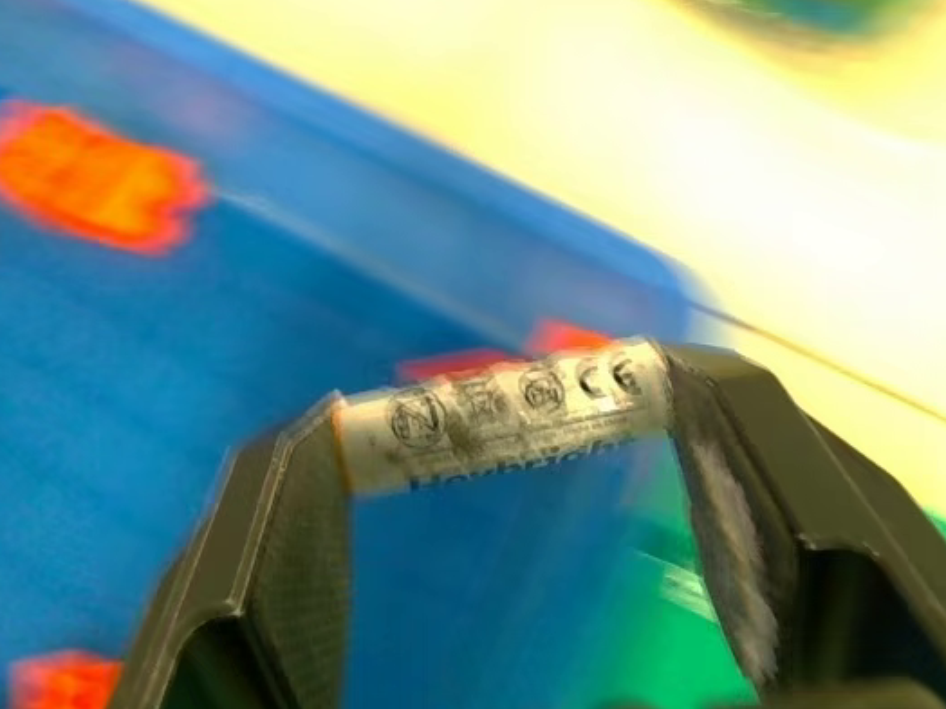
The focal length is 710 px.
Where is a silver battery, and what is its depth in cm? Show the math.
Pixel: (491, 419)
Edge pixels: (494, 366), (513, 465)
Size in the image = √((513 - 494)² + (465 - 366)²) = 101 px
Actual size ≈ 1.4 cm
Distance from the camera = focal length × actual size / size in the image = 710 × 1.4 / 101 = 9.8 cm
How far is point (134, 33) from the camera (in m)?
0.219
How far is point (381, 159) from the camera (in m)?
0.218
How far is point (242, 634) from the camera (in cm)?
6.2
